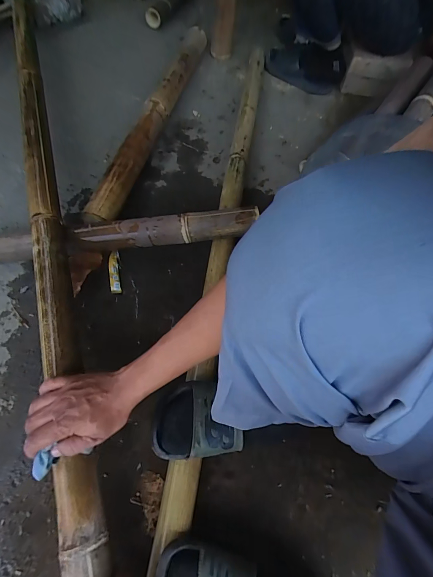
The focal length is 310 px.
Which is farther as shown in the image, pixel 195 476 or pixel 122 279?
pixel 122 279

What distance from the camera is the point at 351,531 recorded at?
525 mm

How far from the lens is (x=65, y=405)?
0.437 meters

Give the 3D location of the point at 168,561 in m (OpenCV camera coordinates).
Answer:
(-0.065, 0.370, 0.426)

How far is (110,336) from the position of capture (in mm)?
675

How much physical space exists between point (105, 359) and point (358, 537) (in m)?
0.550

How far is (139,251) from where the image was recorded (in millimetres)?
748

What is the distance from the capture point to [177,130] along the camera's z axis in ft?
3.511

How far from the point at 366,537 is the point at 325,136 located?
3.571 feet

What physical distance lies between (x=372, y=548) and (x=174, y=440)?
373 millimetres

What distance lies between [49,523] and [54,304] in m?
0.355

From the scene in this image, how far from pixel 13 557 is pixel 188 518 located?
27.4cm

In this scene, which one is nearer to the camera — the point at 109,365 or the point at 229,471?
the point at 229,471

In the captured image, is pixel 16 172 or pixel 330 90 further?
pixel 330 90

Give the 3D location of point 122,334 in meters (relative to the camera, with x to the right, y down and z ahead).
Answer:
(-0.205, 0.100, 0.683)

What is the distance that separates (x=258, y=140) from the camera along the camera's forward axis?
3.514 feet

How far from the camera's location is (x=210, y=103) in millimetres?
1202

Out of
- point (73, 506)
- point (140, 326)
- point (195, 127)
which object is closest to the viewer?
point (73, 506)

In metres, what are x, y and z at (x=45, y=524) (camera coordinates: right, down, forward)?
(-0.275, 0.380, 0.506)

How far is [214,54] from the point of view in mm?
1425

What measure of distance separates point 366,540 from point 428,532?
30.8 cm

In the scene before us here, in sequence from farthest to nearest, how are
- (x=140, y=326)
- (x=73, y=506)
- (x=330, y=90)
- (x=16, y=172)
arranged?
(x=330, y=90)
(x=16, y=172)
(x=140, y=326)
(x=73, y=506)

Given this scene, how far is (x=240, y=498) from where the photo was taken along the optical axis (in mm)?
545
